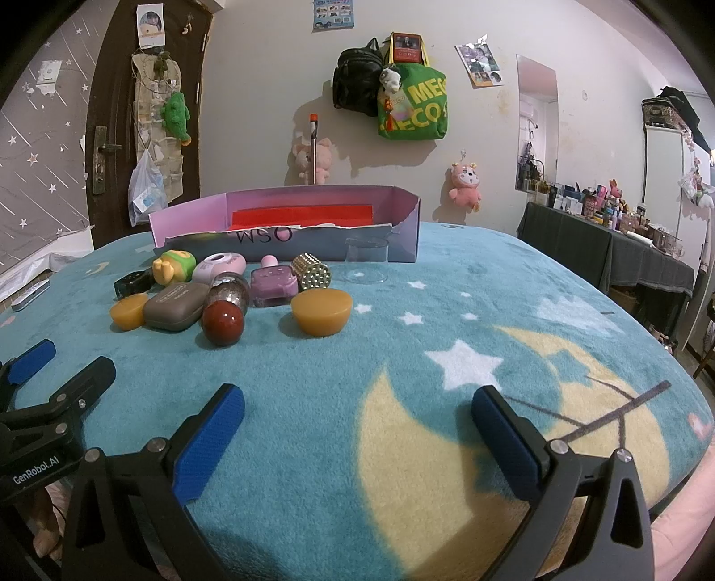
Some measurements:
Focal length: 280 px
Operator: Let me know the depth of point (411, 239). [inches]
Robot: ~10.4 in
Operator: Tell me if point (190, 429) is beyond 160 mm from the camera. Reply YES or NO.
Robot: NO
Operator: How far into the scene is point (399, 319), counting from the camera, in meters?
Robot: ~0.178 m
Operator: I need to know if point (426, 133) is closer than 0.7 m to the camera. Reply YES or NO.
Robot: NO
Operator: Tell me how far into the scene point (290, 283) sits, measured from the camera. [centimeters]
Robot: ~19.2 cm
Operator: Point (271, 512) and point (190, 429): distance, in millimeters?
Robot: ~38 mm
